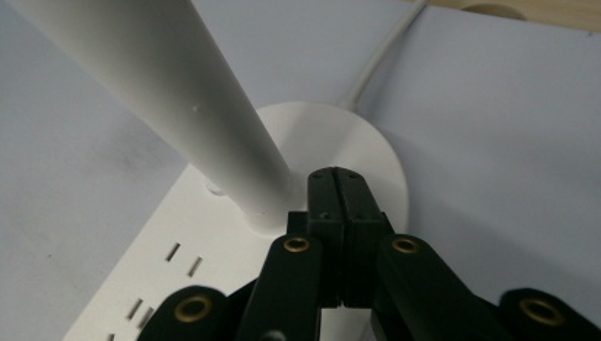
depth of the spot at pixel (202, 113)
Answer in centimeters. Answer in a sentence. Looking through the camera, the spot at pixel (202, 113) is about 6 cm away.
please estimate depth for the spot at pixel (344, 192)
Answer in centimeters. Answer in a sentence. The camera is separated from the spot at pixel (344, 192) by 8 cm.
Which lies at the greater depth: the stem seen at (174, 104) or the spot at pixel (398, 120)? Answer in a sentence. Checking the stem seen at (174, 104) against the spot at pixel (398, 120), the farther from the camera turns out to be the spot at pixel (398, 120).
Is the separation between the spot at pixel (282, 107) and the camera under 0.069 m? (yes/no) No
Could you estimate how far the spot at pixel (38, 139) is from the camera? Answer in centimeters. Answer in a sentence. The distance between the lens and the spot at pixel (38, 139) is 23 cm.
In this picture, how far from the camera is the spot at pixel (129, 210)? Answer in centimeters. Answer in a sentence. The spot at pixel (129, 210) lies at roughly 18 cm from the camera.
